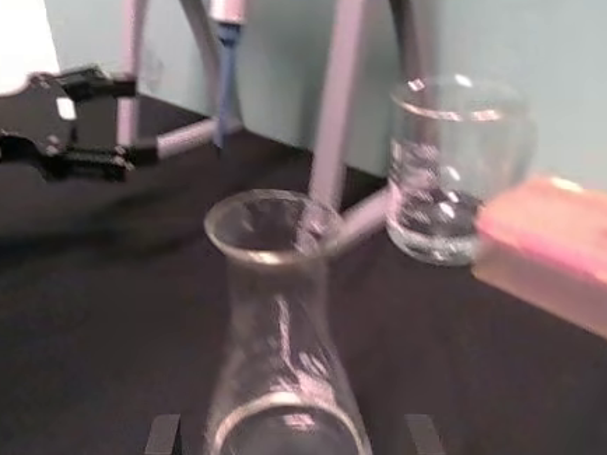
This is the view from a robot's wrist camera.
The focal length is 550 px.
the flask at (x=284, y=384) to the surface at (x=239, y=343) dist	2.1 centimetres
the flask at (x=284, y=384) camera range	18.5 centimetres
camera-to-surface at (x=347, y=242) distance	44.2 centimetres
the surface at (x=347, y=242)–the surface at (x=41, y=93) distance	25.0 centimetres
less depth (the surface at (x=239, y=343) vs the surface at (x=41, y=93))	the surface at (x=239, y=343)
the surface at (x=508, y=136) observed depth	38.5 centimetres
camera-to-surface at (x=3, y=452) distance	27.3 centimetres
